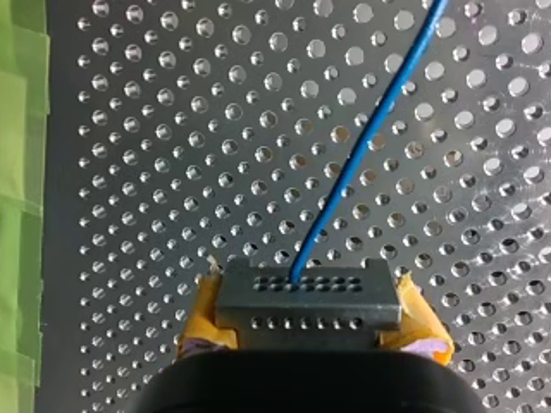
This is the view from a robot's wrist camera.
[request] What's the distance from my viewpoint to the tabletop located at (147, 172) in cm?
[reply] 31.6 cm
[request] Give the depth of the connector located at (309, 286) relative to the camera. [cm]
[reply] 12.4 cm
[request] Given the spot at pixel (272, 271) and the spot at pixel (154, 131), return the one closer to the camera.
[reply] The spot at pixel (272, 271)
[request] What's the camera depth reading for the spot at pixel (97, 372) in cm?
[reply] 38.1 cm
